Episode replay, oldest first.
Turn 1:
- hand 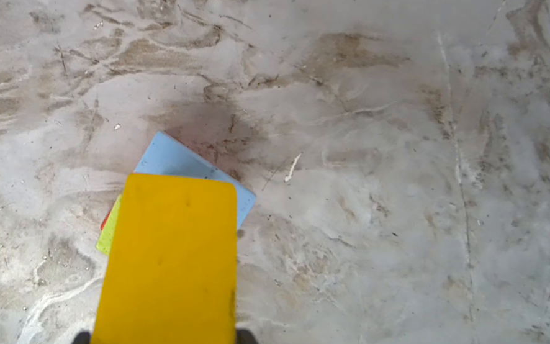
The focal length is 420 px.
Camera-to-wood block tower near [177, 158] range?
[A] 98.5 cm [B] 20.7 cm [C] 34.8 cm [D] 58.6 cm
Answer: [B] 20.7 cm
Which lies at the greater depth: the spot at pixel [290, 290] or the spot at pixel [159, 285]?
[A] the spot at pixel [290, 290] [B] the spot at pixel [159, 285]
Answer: [A] the spot at pixel [290, 290]
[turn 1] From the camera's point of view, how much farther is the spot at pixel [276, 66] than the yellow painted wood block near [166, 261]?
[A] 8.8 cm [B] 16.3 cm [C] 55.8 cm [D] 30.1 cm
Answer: [B] 16.3 cm
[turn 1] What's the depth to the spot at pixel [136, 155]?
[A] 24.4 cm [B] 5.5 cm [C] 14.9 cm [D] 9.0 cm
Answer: [A] 24.4 cm
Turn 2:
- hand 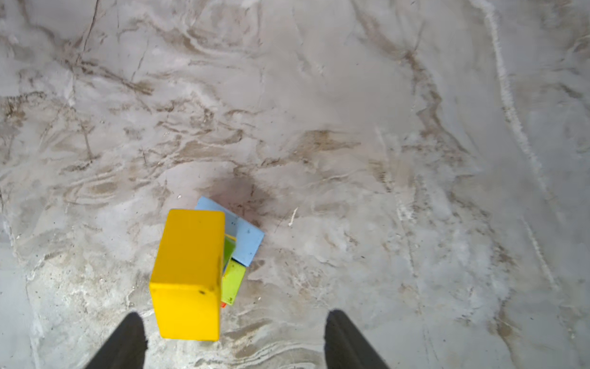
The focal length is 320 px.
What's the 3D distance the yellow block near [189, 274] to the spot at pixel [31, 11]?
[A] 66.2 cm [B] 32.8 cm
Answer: [B] 32.8 cm
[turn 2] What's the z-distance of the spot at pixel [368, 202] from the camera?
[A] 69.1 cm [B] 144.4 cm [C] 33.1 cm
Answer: [C] 33.1 cm
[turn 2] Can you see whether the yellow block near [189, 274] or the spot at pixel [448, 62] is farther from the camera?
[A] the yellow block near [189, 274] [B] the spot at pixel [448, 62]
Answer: [B] the spot at pixel [448, 62]
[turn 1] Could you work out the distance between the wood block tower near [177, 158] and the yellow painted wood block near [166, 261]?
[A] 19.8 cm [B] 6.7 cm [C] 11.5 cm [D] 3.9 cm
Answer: [C] 11.5 cm
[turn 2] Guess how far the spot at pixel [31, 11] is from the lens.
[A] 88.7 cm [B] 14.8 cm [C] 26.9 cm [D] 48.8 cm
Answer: [C] 26.9 cm
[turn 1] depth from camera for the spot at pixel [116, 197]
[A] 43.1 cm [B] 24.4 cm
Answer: [B] 24.4 cm
